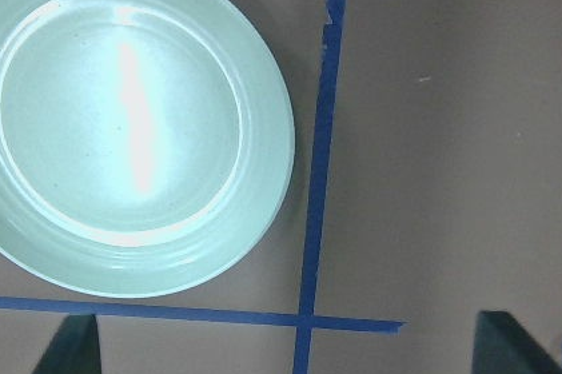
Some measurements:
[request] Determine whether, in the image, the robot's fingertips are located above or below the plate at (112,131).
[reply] below
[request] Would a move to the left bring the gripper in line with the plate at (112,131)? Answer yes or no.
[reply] yes
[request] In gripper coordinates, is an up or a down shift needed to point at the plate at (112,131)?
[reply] up
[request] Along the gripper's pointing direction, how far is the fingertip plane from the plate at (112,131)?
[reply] about 7.8 inches
